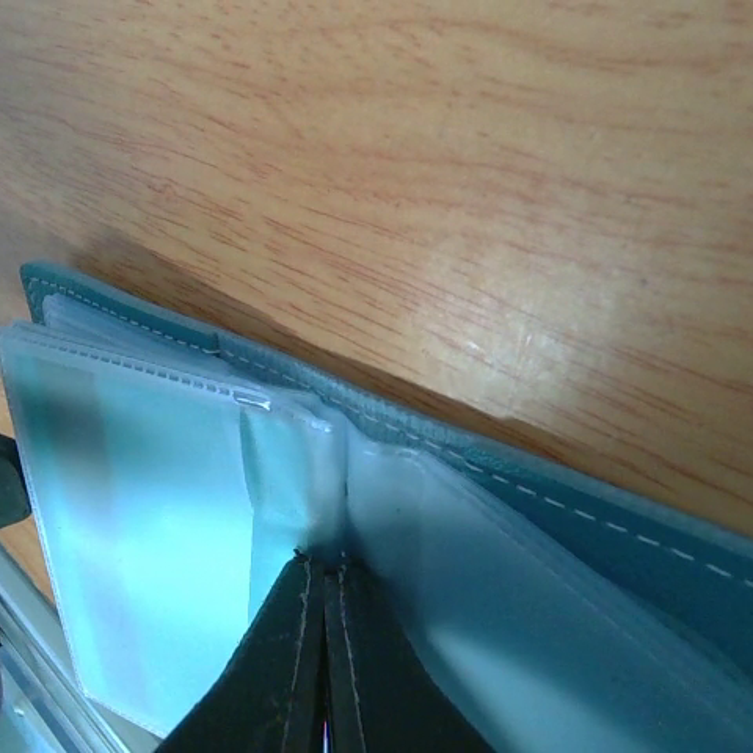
How far away is the slate-blue soft card holder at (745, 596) from the hand's fingertips? Use mm. Roughly is fine. Answer: 57mm.
